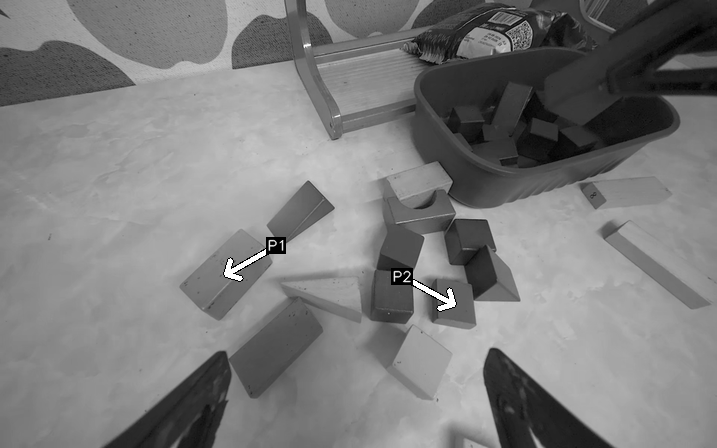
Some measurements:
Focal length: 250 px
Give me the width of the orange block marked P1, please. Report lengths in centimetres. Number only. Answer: 3.9
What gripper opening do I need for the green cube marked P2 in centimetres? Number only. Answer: 3.2
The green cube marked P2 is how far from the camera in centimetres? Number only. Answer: 19.5
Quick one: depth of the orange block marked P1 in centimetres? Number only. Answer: 19.0
